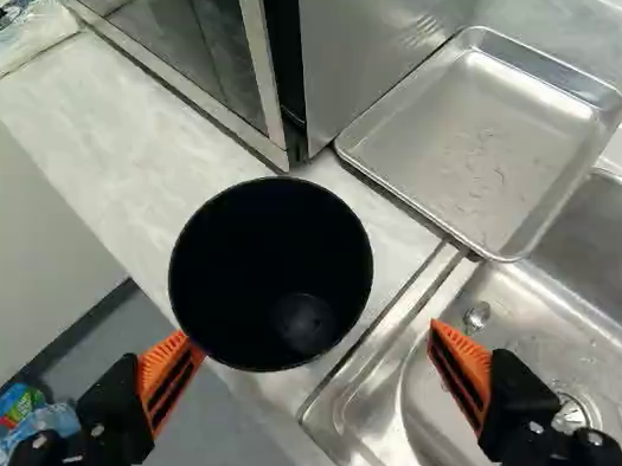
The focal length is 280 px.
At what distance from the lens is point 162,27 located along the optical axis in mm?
299

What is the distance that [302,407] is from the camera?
238 millimetres

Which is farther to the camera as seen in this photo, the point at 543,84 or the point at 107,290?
the point at 107,290

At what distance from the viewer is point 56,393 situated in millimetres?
1024

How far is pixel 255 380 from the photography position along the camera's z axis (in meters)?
0.253

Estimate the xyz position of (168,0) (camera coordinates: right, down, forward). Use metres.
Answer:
(-0.119, -0.194, 0.255)

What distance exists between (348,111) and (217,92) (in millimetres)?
142

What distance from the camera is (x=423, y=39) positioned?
36.3 cm

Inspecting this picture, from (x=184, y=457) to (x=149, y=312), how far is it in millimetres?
559

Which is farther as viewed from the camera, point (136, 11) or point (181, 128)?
point (181, 128)

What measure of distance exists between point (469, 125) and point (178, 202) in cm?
38.4

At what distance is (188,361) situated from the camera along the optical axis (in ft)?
0.513

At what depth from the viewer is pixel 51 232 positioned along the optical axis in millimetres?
844

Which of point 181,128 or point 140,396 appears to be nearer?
point 140,396

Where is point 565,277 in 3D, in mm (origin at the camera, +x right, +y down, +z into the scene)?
(415, 73, 447)

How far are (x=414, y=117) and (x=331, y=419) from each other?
0.373m

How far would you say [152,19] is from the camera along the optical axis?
0.306 m
